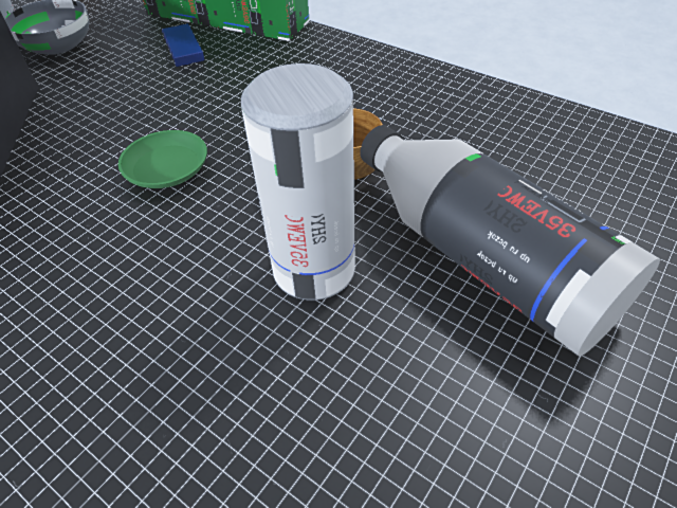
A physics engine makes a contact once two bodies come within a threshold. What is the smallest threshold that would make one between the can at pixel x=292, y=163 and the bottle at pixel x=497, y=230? 3.4 cm
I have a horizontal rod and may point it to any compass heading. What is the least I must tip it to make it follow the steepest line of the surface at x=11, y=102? 90°
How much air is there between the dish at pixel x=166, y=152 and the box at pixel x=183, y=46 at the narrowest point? 12.6 cm
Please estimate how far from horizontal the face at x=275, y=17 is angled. 90°
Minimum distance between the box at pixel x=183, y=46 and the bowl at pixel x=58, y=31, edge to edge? 7.4 cm
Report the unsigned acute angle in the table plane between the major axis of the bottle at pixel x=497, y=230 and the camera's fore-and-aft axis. 37°
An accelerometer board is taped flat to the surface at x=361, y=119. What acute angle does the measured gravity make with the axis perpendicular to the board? 87°
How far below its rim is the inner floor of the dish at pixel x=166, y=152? 0.9 cm
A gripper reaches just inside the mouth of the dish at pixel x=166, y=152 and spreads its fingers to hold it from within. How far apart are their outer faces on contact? 6.4 cm
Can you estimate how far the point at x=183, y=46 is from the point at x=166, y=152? 16.7 cm
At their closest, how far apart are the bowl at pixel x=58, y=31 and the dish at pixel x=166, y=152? 19.4 cm
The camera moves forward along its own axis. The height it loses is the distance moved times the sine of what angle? 48°
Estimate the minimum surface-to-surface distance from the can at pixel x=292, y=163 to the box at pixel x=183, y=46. 27.7 cm
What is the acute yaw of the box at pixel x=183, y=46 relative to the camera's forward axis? 20°
